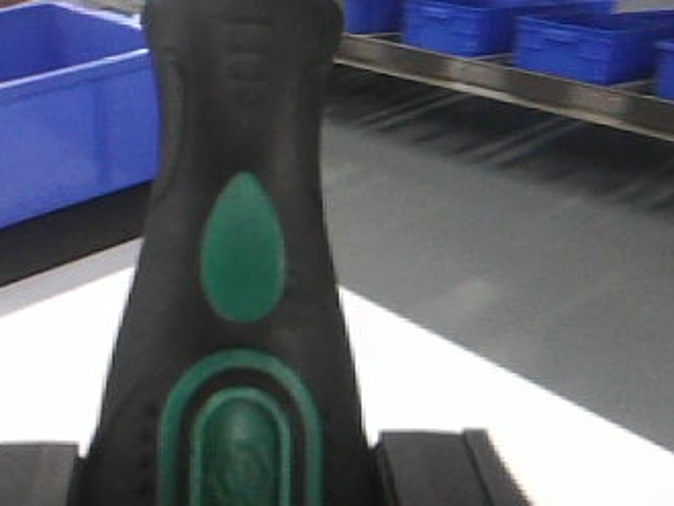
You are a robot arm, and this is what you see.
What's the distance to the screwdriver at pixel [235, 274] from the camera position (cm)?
10.5
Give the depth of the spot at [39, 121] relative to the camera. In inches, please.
43.4
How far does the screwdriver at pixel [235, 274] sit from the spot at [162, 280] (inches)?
0.3
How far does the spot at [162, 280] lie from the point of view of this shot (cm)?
10.6
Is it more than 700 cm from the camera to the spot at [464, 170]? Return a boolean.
false
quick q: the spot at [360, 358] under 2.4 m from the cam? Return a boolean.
true
